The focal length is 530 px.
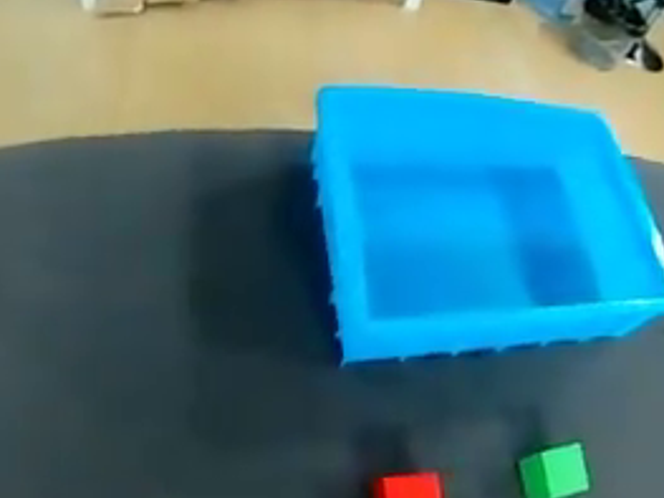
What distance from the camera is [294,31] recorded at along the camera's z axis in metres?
1.581

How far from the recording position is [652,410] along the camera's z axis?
1.084 feet

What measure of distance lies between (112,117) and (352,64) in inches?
27.86

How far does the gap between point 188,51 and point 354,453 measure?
1.456m

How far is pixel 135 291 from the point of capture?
1.036 ft

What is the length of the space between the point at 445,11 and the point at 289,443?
1.856 metres

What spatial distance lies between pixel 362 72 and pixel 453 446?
1.396 meters

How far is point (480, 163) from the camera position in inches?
15.89

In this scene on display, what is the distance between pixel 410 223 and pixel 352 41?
138.9 cm

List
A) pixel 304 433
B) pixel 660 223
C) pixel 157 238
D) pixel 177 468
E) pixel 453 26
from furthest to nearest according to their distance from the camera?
pixel 453 26 → pixel 660 223 → pixel 157 238 → pixel 304 433 → pixel 177 468

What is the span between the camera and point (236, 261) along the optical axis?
0.338 meters

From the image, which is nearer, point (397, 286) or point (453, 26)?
point (397, 286)

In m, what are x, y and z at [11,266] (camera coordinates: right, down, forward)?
(-0.212, 0.004, 0.306)

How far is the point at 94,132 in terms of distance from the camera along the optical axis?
50.81 inches

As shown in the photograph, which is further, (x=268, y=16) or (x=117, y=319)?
(x=268, y=16)

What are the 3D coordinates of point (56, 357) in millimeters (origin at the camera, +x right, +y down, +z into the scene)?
(-165, 59, 283)

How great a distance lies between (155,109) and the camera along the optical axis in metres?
1.347

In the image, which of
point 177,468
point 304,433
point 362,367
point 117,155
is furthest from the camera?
point 117,155

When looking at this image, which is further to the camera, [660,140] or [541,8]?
[541,8]

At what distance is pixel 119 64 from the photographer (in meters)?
1.421

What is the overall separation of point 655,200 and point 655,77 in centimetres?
196.1

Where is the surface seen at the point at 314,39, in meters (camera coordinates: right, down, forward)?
(-0.062, -0.659, 1.576)

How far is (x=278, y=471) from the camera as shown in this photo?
0.275 metres
